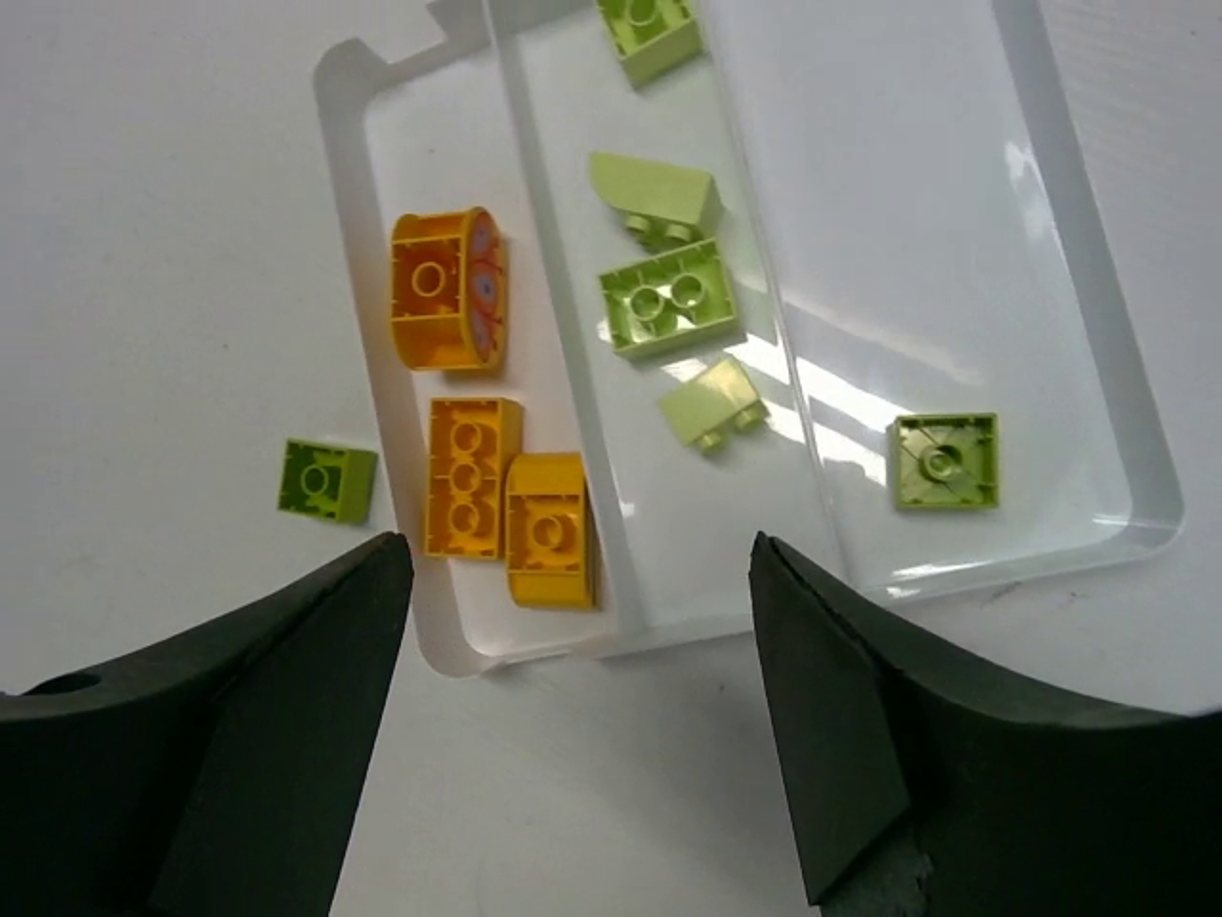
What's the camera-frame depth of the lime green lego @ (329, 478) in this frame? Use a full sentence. From where the picture was taken, the lime green lego @ (329, 478) is about 12.6 inches away.
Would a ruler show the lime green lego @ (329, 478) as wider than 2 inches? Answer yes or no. No
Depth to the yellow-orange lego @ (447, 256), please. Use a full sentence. From the viewpoint of this photo, the yellow-orange lego @ (447, 256) is 11.2 inches away.
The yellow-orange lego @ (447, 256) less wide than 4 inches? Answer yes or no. Yes
